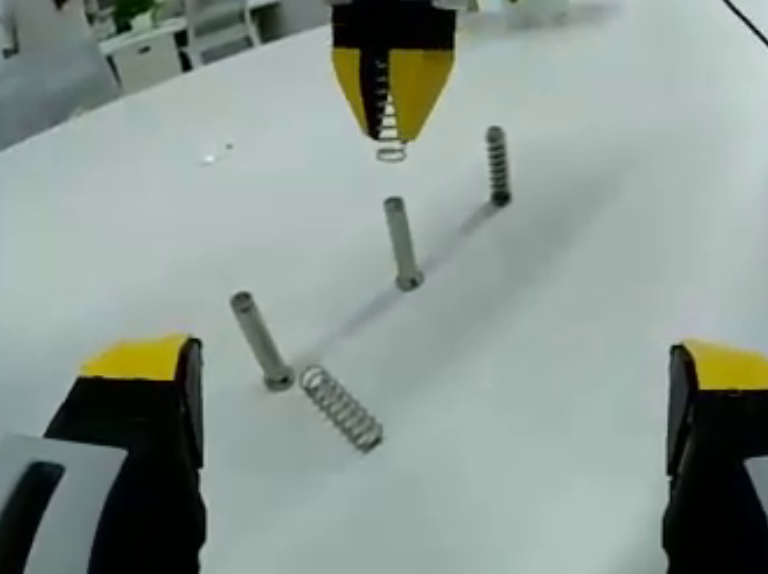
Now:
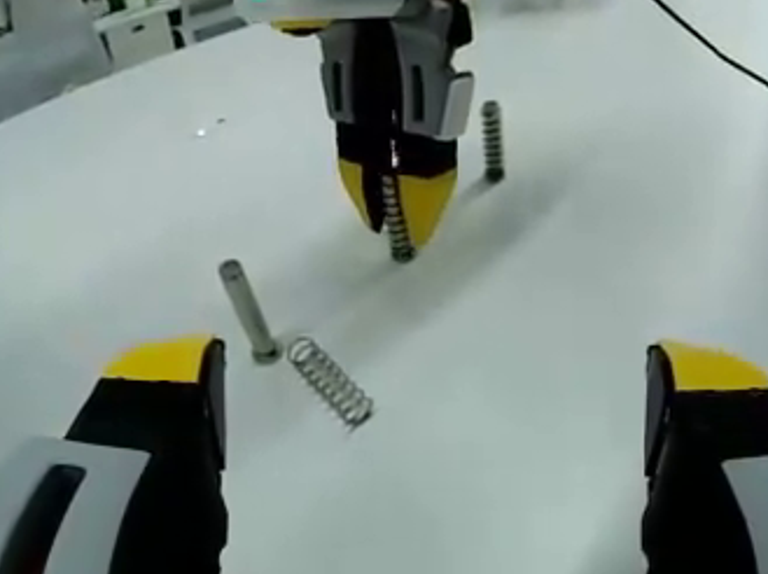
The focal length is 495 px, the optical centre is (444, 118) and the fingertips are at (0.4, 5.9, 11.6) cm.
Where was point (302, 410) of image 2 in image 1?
[314, 436]
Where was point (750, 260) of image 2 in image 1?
[756, 274]
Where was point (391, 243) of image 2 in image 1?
[397, 273]
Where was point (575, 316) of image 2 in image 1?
[584, 335]
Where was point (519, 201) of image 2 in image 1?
[526, 224]
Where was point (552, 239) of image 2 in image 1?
[561, 258]
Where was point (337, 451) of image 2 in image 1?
[348, 475]
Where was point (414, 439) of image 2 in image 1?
[427, 463]
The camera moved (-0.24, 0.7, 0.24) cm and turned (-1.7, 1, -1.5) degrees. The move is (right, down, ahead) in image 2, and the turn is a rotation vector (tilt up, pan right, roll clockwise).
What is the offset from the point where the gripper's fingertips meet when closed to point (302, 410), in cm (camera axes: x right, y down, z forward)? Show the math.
In image 1: (314, 436)
Lens distortion: too large to triangulate
Depth by eye: about 18.5 cm
Right of the camera: about -6.3 cm
Down from the camera: about 12.9 cm
From the fingertips = (right, down, depth) - fingertips = (-6.3, 12.9, 18.5) - (0.4, 5.9, 11.6) = (-6.7, 7.0, 6.9) cm
If I closed now, would that point be between the fingertips? no
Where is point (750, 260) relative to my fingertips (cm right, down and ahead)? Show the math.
In image 1: (756, 274)
Lens distortion: too large to triangulate
Depth by eye: about 23.6 cm
Right of the camera: about 17.5 cm
Down from the camera: about 8.1 cm
From the fingertips = (right, down, depth) - fingertips = (17.5, 8.1, 23.6) - (0.4, 5.9, 11.6) = (17.1, 2.2, 12.0) cm
If I closed now, would that point be between the fingertips? no
